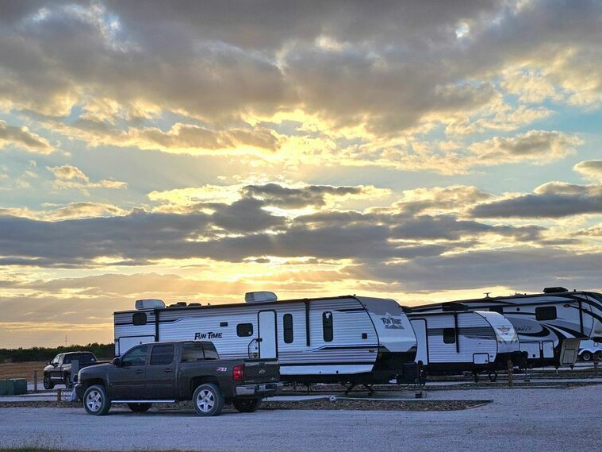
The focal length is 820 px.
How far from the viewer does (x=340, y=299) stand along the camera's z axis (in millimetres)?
24423

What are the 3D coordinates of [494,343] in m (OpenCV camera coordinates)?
(6.92, 4.20, 29.31)

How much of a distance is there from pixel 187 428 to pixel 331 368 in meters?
8.29

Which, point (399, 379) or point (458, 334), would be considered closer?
point (399, 379)

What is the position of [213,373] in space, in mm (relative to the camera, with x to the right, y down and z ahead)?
(-2146, 3631, 20251)

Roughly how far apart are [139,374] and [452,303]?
53.1ft

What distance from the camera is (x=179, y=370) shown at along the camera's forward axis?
67.9ft

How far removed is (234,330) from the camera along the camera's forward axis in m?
26.5

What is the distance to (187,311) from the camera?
1089 inches

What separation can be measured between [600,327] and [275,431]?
73.5 ft

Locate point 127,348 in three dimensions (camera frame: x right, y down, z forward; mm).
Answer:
(-5996, 4219, 28461)

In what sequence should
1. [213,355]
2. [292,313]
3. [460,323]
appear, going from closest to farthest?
[213,355] → [292,313] → [460,323]

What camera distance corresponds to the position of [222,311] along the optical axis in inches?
1059

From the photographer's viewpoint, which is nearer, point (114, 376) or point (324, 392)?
point (114, 376)

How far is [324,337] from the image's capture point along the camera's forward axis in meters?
24.6

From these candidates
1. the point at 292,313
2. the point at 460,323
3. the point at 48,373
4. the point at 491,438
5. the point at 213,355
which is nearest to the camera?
the point at 491,438

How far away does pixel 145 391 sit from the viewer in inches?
832

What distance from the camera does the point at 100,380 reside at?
21.9m

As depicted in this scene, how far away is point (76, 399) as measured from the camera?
2210 cm

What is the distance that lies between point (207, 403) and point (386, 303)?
7384mm

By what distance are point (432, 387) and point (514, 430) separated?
45.2 feet

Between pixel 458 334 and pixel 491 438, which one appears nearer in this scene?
pixel 491 438

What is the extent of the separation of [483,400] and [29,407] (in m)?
13.8
